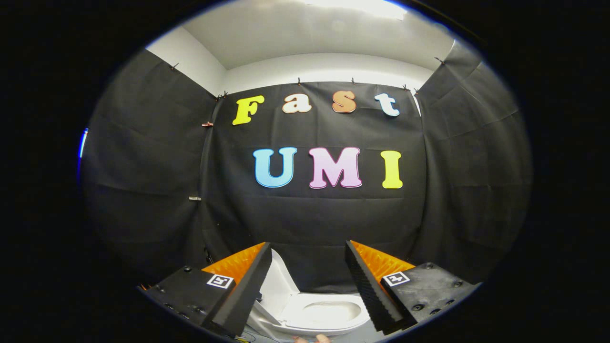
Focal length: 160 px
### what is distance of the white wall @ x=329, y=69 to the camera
57.4 inches

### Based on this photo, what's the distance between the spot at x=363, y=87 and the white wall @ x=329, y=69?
22.2 inches

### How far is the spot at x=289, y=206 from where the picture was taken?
39.6 inches

